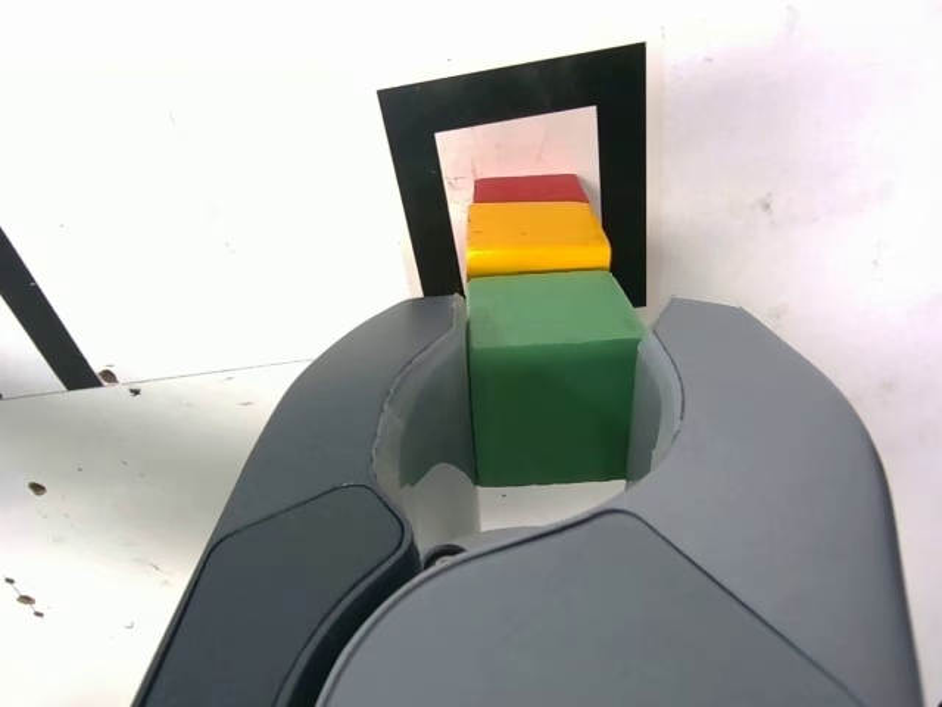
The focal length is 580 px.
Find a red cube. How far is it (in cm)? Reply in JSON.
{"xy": [527, 190], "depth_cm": 21.5}
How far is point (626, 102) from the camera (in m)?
0.211
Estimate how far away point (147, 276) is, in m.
0.252
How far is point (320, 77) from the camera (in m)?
0.208
